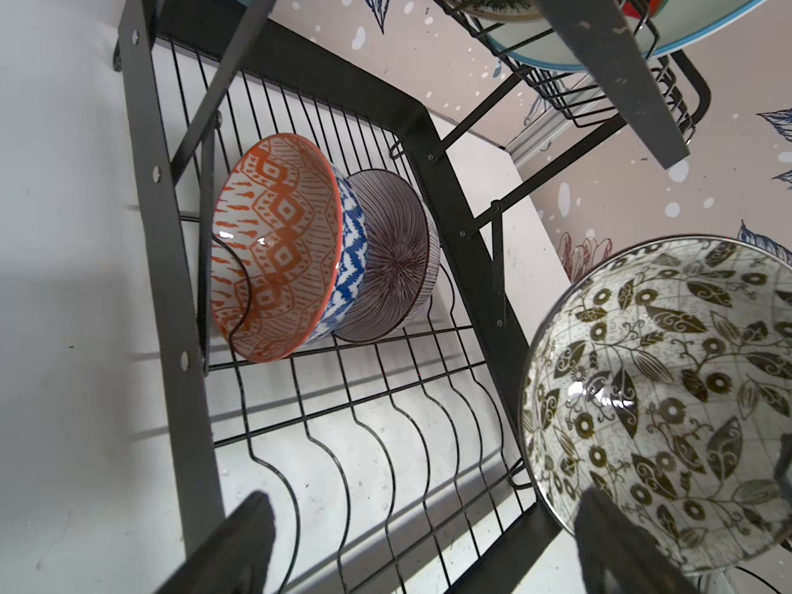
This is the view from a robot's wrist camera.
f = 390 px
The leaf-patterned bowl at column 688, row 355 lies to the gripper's right.
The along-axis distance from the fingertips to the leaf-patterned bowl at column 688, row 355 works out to 8.6 cm.
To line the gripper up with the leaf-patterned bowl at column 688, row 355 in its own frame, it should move 12.6 cm right and 2.2 cm down.
